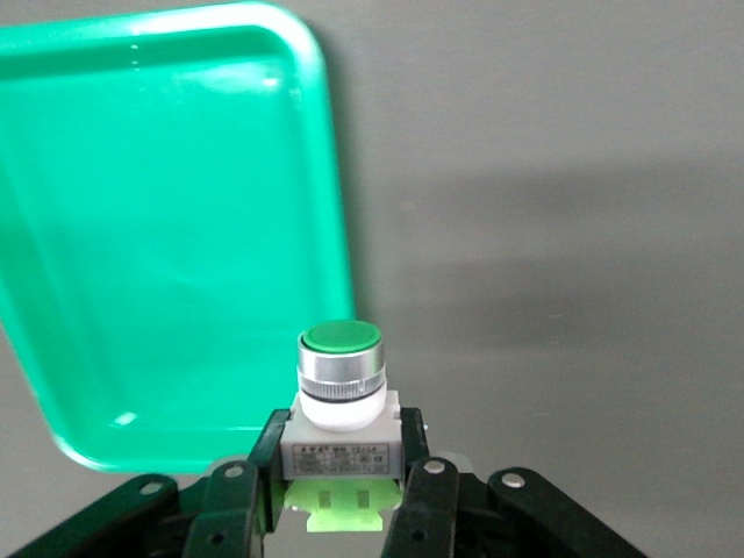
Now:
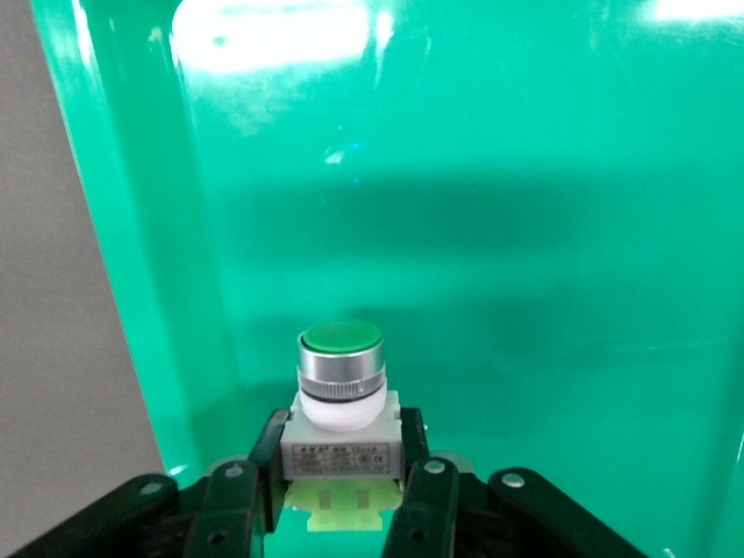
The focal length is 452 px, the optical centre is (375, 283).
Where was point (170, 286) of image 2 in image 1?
out of view
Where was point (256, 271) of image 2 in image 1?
[47, 222]
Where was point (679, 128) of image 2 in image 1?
[235, 148]
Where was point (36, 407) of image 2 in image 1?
out of view
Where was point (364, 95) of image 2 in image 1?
[77, 133]
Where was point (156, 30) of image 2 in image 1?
out of view
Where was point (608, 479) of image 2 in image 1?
[264, 350]
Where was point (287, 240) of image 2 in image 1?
[58, 206]
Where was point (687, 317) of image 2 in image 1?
[275, 252]
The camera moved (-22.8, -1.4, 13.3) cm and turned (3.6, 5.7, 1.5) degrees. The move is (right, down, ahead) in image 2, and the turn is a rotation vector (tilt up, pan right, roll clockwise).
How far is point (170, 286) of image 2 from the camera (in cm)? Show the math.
Same point in image 1: out of view, so can't triangulate
Estimated depth ≈ 15.2 cm
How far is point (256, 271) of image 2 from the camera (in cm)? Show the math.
Same point in image 1: (47, 222)
Lens distortion: small
With the camera's turn undone = (47, 222) rotated by (-3.6, -5.7, -1.5) degrees = (-26, 257)
Parallax in x = -26 - 256 = -282 px
Pixels from centre = -26 - 375 = -401 px
Depth = (focal length · move right - pixels from centre · move ahead) / parallax = (452 · (-22.8) - (-401) · 13.3) / (-282) = (-10305.6 - (-5333.3)) / (-282) = -4972.3 / (-282) = 17.6 cm
